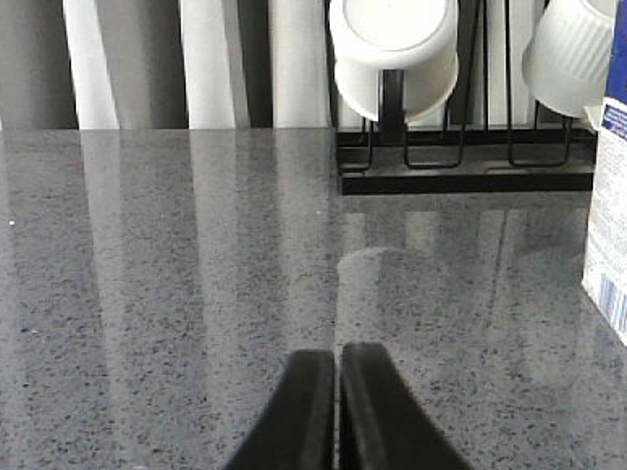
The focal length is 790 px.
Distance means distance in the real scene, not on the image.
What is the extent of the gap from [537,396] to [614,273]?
83 mm

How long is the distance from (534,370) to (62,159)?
478mm

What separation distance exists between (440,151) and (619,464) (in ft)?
1.336

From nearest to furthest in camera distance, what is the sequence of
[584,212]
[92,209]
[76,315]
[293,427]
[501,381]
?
[293,427]
[501,381]
[76,315]
[584,212]
[92,209]

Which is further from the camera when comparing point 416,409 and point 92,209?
point 92,209

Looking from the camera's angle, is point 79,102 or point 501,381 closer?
point 501,381

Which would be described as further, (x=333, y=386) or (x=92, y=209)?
(x=92, y=209)

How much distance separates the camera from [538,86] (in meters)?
0.571

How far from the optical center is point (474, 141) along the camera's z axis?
68.8cm

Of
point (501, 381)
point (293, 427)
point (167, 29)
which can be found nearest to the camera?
point (293, 427)

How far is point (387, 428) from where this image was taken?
88 mm

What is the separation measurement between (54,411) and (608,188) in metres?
0.278

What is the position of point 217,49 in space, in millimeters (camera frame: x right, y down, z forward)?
(-91, -177, 752)

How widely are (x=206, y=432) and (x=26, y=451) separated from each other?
6.9 centimetres

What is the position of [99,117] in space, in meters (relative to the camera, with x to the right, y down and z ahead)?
(-0.209, -0.116, 0.784)

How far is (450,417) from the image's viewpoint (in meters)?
0.327

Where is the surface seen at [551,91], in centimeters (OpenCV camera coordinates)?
(17.2, -10.4, 56.2)

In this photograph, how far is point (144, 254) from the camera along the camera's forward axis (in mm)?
496

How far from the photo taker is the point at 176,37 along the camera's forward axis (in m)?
0.781

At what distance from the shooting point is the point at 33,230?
54.1 cm

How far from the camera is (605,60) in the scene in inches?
20.35

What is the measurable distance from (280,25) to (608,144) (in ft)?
1.395

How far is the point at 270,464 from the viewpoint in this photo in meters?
0.082
